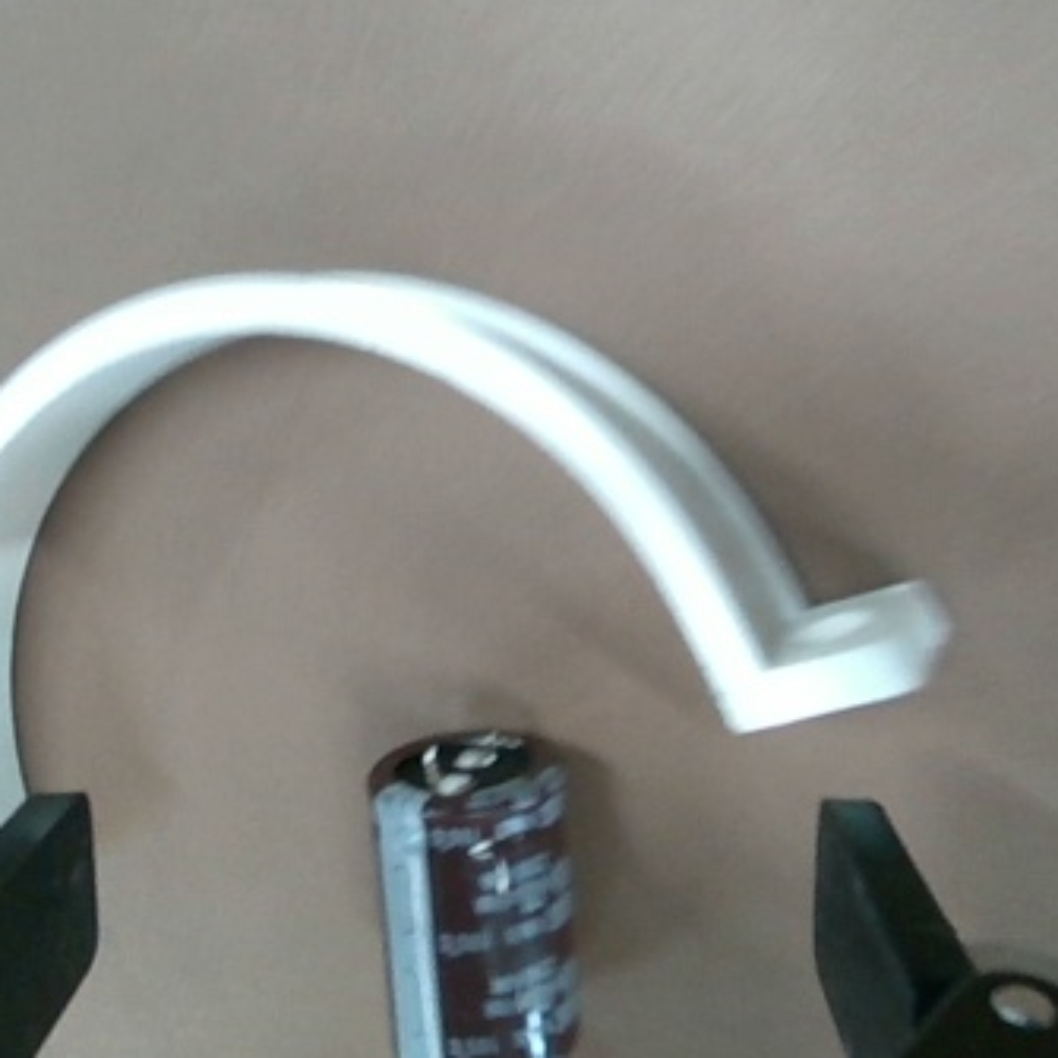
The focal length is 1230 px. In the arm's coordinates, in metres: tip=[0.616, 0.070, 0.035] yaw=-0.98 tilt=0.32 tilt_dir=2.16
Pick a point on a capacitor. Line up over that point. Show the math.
Capacitor: pixel (468, 806)
Going straight down, the gripper lands at: (504, 805)
Gap right in the picture ~ -0.005 m
Gap up in the picture ~ 0.000 m
Picture right, in the arm's axes = (cos(yaw), sin(yaw)) = (cos(-0.98), sin(-0.98)) = (0.557, -0.830)
Picture up, in the arm's axes = (-sin(yaw), cos(yaw)) = (0.830, 0.557)
Move = gap right * picture right + gap up * picture up = -0.005 * (0.557, -0.830) + 0.000 * (0.830, 0.557) = (-0.003, 0.004) m
Target = tip + move = (0.616, 0.070) + (-0.003, 0.004) = (0.613, 0.074) m
Length of the move = sqrt((-0.003)**2 + 0.004**2) = 0.005 m
Lined up before moving (within 0.02 m)? 0.005 < 0.02, so yes
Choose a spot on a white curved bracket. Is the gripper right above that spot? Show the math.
White curved bracket: pixel (784, 658)
Going straight down, the gripper lands at: (504, 805)
Gap right in the picture ~ 0.042 m
Gap up in the picture ~ 0.027 m
Picture right, in the arm's axes = (cos(yaw), sin(yaw)) = (cos(-0.98), sin(-0.98)) = (0.557, -0.830)
Picture up, in the arm's axes = (-sin(yaw), cos(yaw)) = (0.830, 0.557)
Move = gap right * picture right + gap up * picture up = 0.042 * (0.557, -0.830) + 0.027 * (0.830, 0.557) = (0.046, -0.020) m
Target = tip + move = (0.616, 0.070) + (0.046, -0.020) = (0.662, 0.050) m
Length of the move = sqrt(0.046**2 + (-0.020)**2) = 0.050 m
Lined up (within 0.02 m)? 0.050 >= 0.02, so no
